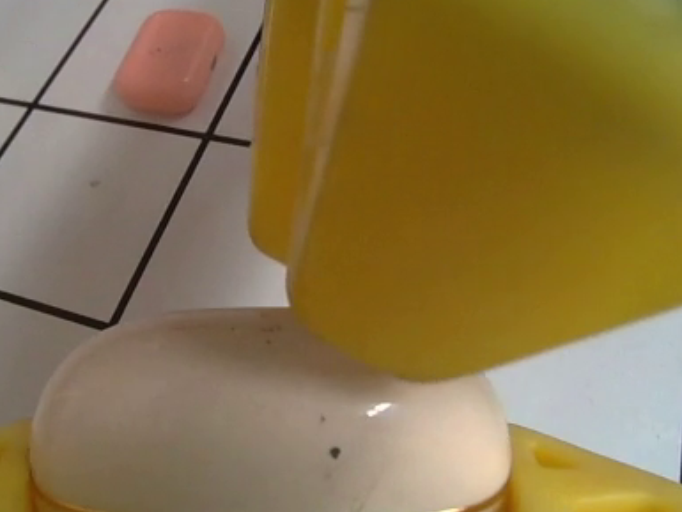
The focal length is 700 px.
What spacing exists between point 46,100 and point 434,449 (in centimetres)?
32.6

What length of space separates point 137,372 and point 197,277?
0.691 feet

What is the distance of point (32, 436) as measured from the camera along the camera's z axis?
0.238 ft

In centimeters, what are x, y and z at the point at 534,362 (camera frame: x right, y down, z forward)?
(6.5, 3.6, 25.1)

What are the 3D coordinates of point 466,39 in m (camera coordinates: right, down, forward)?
(0.007, -0.012, 0.038)

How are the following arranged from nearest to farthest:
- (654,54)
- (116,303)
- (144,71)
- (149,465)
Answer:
(654,54), (149,465), (116,303), (144,71)

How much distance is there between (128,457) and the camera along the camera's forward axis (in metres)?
0.067

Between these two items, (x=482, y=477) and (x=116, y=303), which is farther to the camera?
(x=116, y=303)

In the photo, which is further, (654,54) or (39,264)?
(39,264)

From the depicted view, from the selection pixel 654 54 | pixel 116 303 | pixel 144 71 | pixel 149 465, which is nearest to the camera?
pixel 654 54

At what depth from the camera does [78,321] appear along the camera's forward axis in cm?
27.2

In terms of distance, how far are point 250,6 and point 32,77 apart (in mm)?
121

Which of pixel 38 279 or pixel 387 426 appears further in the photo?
pixel 38 279

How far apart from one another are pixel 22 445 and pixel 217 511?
27 millimetres

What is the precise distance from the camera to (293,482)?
6.8 centimetres

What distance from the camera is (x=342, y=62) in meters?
0.044

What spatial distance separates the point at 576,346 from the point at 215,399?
0.675ft

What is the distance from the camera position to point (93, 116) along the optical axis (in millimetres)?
329

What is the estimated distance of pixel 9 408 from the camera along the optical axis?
25.4 centimetres

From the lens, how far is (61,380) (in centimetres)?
7.2

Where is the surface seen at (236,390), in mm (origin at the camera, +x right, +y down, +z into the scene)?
(-10, 13, 69)

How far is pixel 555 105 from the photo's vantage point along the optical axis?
40 millimetres

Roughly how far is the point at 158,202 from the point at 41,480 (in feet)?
0.781
